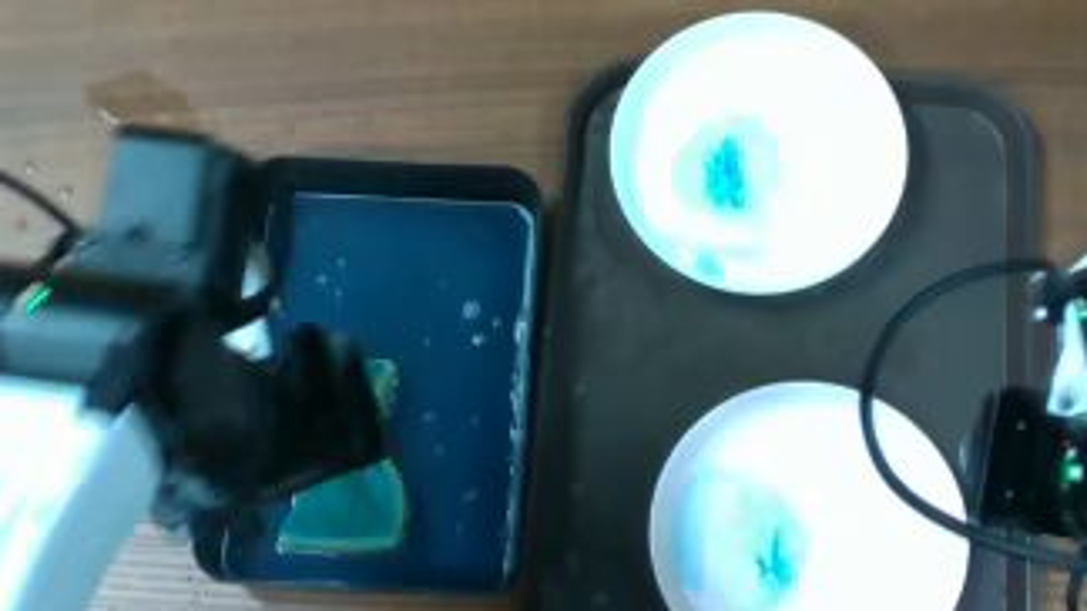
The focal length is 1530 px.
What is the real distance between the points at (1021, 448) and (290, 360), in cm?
33.5
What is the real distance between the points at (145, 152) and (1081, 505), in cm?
41.3
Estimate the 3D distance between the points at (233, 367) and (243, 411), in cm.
1.9
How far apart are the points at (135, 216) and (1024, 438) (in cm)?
40.1
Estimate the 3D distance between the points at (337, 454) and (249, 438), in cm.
4.4
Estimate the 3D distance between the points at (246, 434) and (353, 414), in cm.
6.7
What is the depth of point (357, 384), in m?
0.696
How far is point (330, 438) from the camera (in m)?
0.672
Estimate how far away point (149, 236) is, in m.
0.568
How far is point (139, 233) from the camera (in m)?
0.568
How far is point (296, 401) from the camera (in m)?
0.677
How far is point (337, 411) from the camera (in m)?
0.673
